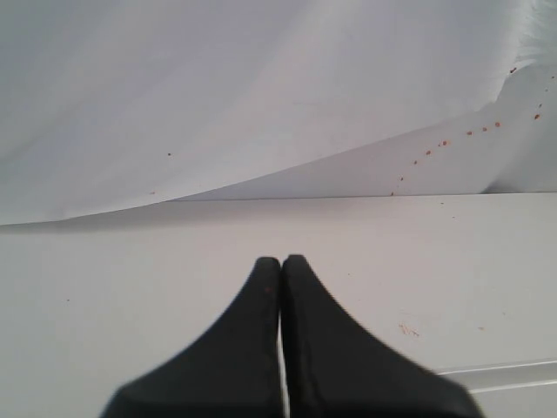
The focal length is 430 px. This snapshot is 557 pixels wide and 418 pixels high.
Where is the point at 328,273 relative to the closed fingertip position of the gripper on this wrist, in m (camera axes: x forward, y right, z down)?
(0.409, 0.062, 0.072)

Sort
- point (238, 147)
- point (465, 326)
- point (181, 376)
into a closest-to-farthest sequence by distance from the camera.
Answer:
point (181, 376), point (465, 326), point (238, 147)

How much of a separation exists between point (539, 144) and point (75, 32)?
0.707 meters

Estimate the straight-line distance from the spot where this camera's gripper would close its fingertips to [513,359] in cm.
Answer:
37.8

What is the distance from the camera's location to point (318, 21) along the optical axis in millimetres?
542

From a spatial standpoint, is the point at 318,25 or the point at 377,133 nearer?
the point at 318,25

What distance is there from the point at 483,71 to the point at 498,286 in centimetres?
28.3

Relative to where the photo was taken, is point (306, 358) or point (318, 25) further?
point (318, 25)

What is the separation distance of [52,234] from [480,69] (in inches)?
25.05

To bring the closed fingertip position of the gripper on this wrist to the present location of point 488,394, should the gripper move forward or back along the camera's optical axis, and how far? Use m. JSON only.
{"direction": "forward", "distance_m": 0.242}

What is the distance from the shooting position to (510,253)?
57.0 cm

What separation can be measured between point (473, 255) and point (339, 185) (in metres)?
0.230

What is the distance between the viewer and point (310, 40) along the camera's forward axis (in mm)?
550

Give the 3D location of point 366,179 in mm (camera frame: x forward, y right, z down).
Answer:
(707, 148, -16)

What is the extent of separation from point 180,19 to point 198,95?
9.4 centimetres

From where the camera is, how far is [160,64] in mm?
556

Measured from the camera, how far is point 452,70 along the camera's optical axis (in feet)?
1.893

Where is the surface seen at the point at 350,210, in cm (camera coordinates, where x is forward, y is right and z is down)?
(68.7, 11.8, 3.3)

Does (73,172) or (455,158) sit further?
(455,158)

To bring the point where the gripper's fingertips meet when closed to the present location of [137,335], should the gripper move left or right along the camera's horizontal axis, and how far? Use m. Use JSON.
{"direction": "left", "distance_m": 0.141}

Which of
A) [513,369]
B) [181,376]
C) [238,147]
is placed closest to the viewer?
[181,376]

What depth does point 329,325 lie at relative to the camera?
0.080 metres

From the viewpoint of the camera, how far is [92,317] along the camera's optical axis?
0.456 m

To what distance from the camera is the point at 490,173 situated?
2.357 ft

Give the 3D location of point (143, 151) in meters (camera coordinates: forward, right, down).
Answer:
(0.600, -0.187, -0.054)

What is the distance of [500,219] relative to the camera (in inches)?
25.84

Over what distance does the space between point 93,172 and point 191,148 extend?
0.476 feet
